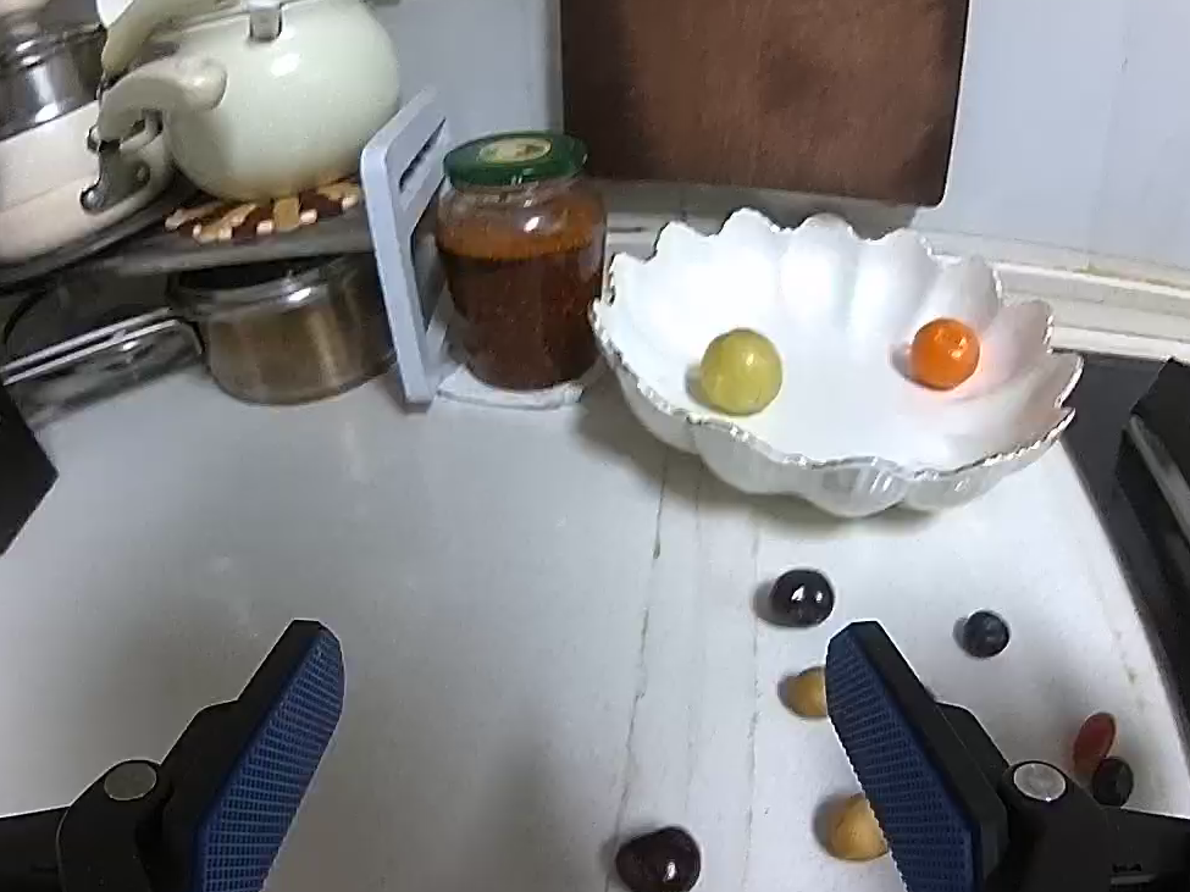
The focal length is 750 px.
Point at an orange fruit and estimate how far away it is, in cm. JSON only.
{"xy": [942, 350], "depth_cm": 41.9}
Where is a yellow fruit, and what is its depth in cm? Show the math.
Pixel: (741, 369)
Edge pixels: (705, 351), (774, 400)
Span in the image = √((774 − 705)² + (400 − 351)²) = 85 px
Physical span ≈ 4.7 cm
Distance from the camera = focal length × physical span / span in the image = 750 × 4.7 / 85 = 41.5 cm
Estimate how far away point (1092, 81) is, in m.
0.41
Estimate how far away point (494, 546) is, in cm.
36.5
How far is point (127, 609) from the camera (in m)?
0.33
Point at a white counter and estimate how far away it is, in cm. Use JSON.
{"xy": [348, 580], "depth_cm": 34.9}
